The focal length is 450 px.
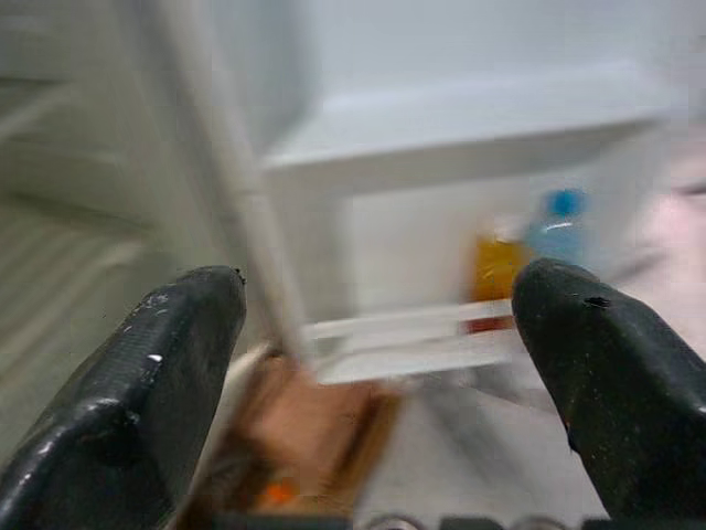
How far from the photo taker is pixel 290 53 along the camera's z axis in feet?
1.079

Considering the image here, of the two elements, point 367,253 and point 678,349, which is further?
point 367,253

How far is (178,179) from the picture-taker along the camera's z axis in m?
0.436

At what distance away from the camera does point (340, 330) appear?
0.486 meters

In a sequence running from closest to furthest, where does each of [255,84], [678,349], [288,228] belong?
[678,349] < [255,84] < [288,228]

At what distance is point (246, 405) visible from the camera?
0.639m

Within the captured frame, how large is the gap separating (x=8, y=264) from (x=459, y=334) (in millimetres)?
496

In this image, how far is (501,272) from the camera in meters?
0.481

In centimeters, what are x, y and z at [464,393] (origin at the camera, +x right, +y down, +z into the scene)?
(20.7, 24.7, 85.5)

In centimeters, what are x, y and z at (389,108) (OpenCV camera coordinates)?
(2.6, -12.3, 35.6)

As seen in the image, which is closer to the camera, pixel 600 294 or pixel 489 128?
pixel 600 294

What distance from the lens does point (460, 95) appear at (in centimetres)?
36.0

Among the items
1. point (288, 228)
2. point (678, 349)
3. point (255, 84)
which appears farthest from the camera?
point (288, 228)

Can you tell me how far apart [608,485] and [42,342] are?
486 mm

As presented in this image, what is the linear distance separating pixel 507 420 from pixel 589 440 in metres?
0.819

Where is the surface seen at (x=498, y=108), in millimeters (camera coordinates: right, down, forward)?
(110, -121, 348)

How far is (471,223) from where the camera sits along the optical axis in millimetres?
466

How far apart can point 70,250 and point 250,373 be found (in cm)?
28.4

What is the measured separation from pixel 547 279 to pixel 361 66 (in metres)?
0.307

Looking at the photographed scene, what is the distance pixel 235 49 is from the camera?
0.286 meters

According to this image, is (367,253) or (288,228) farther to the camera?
(367,253)

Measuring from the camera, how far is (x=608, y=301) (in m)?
0.072

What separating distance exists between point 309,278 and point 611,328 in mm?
397
